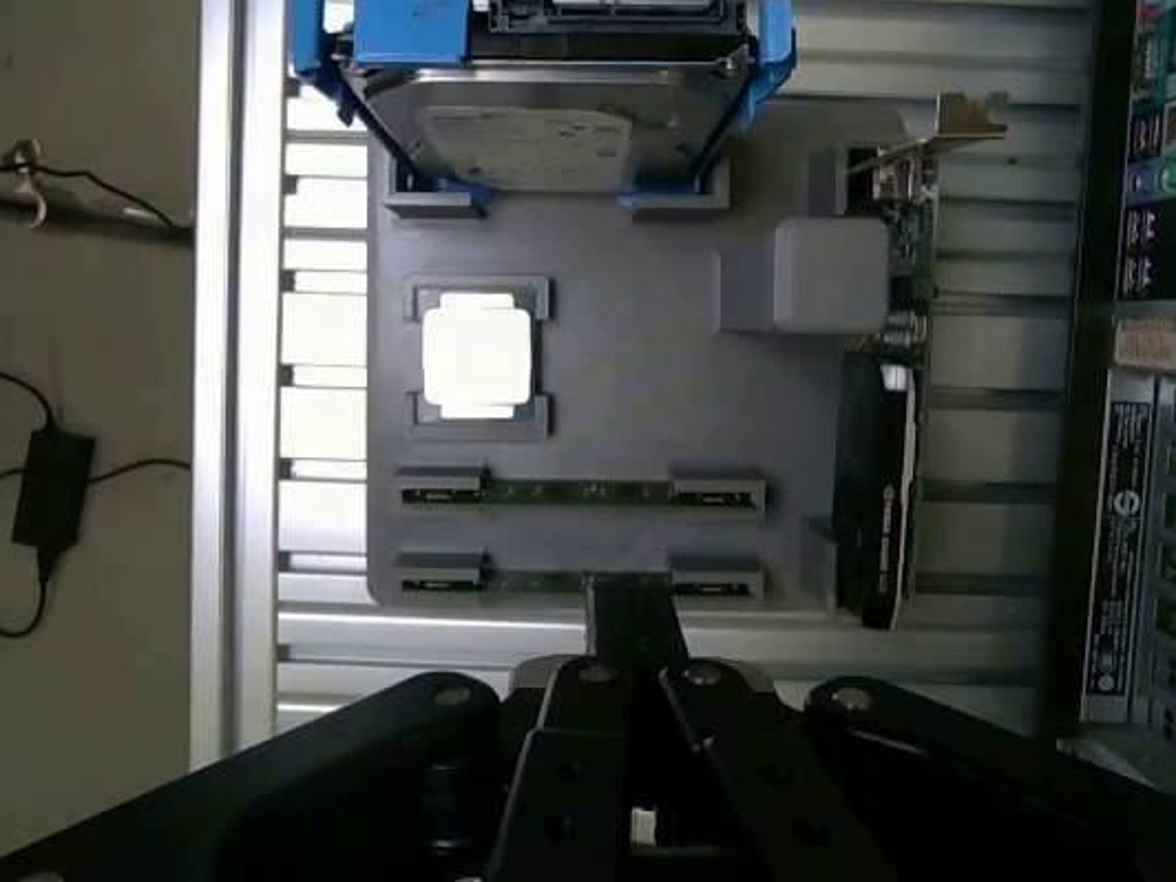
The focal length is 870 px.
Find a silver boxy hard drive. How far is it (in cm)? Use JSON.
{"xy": [542, 129], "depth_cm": 25.1}
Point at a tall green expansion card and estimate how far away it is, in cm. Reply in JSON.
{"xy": [883, 483], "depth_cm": 28.3}
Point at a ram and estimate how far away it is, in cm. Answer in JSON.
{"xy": [518, 580], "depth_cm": 35.9}
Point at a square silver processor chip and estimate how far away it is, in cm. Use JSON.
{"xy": [478, 357], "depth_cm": 34.1}
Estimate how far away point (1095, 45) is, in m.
0.335
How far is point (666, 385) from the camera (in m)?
0.353
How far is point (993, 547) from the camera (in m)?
0.362
